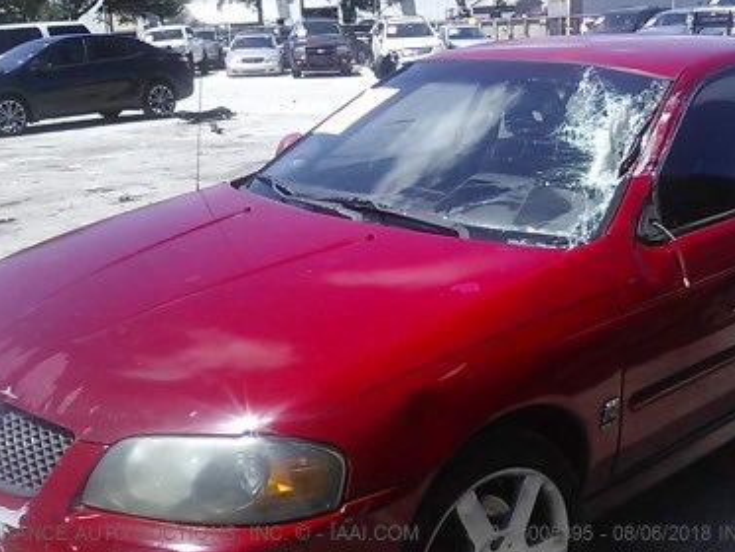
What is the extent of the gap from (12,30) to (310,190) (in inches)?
678

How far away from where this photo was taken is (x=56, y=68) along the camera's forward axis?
17414mm

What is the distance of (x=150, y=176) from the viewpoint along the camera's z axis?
11532 mm

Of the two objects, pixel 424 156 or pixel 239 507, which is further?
pixel 424 156

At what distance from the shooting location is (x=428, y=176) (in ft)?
11.2

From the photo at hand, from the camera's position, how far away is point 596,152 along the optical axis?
3238mm

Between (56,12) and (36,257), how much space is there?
50444 millimetres

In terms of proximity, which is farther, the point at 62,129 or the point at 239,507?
the point at 62,129

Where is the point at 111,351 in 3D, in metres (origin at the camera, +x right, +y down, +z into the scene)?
(-0.62, 0.19, 2.56)

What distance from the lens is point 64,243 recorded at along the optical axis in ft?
11.6

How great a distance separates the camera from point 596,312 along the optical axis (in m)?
2.79

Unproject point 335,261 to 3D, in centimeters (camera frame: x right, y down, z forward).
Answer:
(-9, -4, 291)

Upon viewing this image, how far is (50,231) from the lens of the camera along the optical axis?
28.6 ft

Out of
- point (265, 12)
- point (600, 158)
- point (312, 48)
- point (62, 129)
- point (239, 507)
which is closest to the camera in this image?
point (239, 507)

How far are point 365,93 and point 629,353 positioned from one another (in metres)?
1.86

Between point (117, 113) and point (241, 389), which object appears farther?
point (117, 113)

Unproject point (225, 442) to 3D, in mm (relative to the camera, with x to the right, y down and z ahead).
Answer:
(-308, 364, 2266)

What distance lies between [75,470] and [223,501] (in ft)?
1.19

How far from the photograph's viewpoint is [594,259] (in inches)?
112

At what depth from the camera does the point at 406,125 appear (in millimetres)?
3786

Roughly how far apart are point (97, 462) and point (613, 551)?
186 centimetres

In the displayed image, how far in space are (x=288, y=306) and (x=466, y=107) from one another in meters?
1.33

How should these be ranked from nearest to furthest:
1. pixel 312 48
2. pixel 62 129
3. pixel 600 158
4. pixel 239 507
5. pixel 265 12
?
pixel 239 507
pixel 600 158
pixel 62 129
pixel 312 48
pixel 265 12
